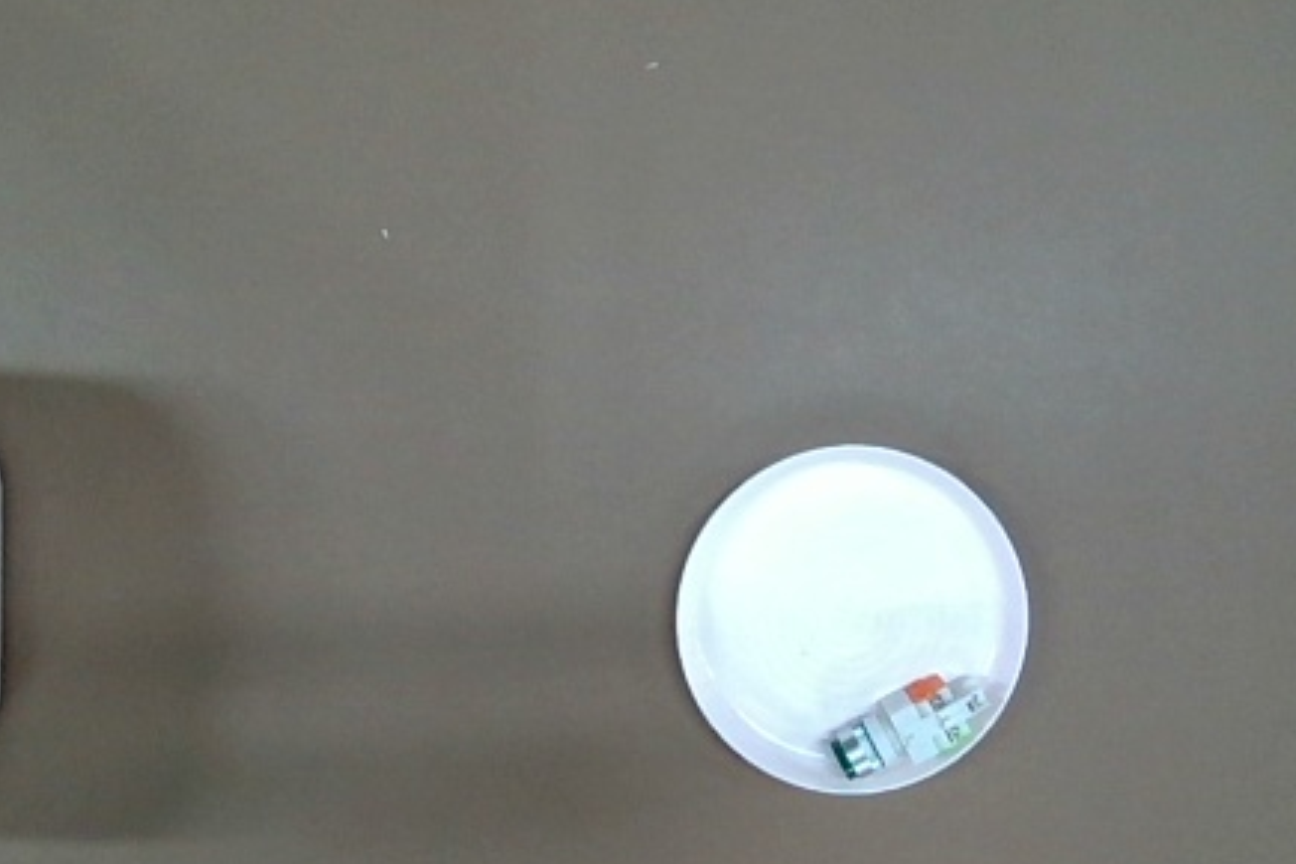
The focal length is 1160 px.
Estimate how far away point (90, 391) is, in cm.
62.4
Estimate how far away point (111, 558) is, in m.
0.63
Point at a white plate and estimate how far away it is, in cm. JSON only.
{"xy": [853, 573], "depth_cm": 61.9}
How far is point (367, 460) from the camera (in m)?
0.62
